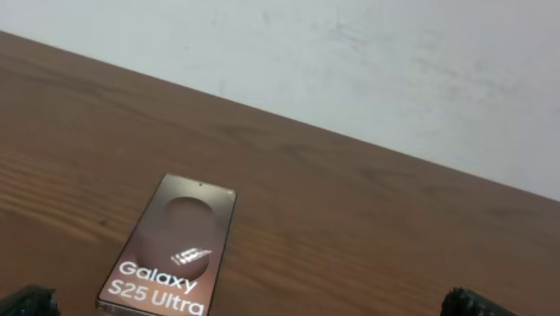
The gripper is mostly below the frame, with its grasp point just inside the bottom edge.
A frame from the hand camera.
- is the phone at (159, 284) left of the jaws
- Yes.
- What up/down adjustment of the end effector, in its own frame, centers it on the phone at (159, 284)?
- Down by 0.127m.
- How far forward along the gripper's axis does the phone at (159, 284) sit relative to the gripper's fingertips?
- ~0.148m.
